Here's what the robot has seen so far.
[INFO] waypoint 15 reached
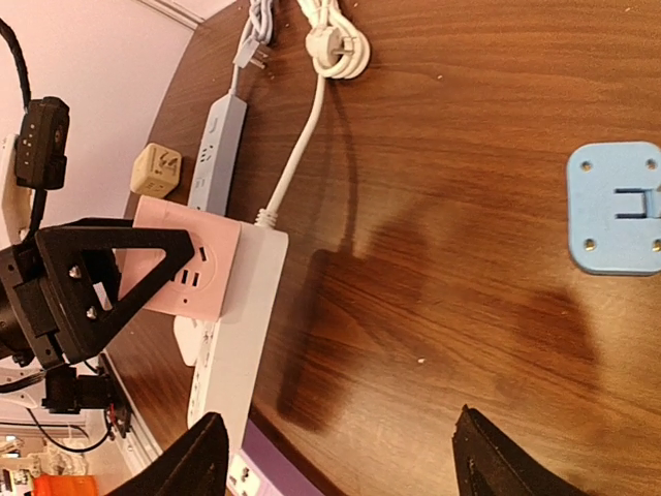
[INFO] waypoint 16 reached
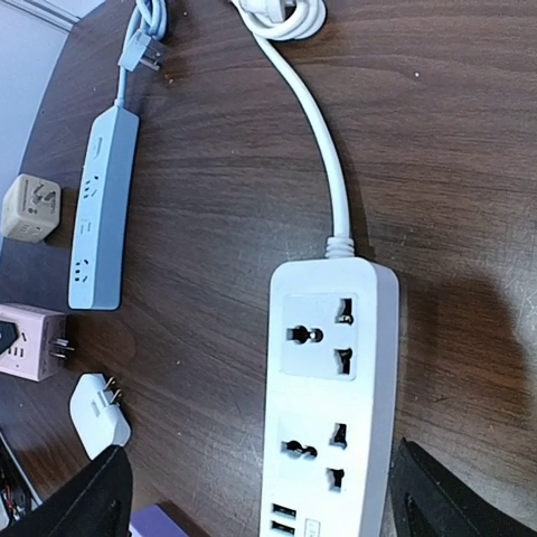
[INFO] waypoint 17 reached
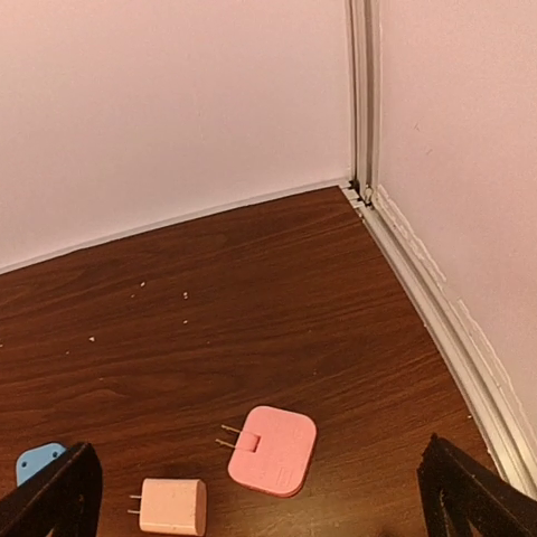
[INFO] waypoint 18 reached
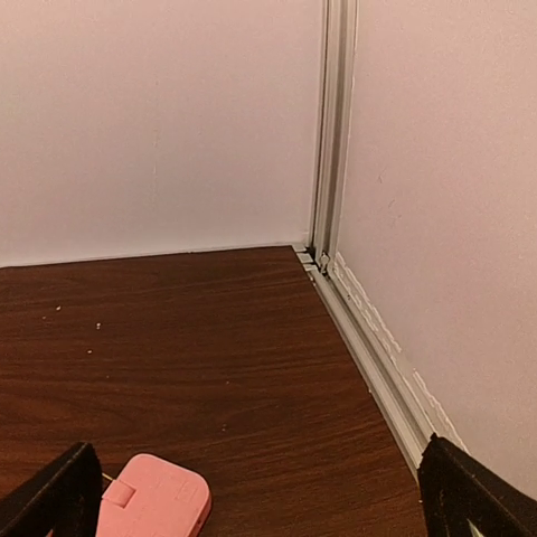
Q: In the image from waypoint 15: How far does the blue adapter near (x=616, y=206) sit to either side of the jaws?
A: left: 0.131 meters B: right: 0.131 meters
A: B
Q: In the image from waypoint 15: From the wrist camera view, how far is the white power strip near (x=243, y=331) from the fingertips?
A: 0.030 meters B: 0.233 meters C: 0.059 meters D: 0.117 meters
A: D
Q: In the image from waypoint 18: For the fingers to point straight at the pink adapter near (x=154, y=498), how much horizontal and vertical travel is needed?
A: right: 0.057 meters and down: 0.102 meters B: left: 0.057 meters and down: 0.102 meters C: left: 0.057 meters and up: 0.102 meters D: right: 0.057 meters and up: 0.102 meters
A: B
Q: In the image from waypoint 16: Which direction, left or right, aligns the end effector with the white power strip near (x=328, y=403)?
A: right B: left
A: A
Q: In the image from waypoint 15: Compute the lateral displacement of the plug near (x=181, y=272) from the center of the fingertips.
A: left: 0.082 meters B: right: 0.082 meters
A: A
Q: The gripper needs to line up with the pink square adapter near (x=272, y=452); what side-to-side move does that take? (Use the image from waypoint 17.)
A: right: 0.011 meters
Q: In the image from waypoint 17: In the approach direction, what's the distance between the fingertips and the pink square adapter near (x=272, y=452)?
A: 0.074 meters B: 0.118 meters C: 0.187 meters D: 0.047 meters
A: B
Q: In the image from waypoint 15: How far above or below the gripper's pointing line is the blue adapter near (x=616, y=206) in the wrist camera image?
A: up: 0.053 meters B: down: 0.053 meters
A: A
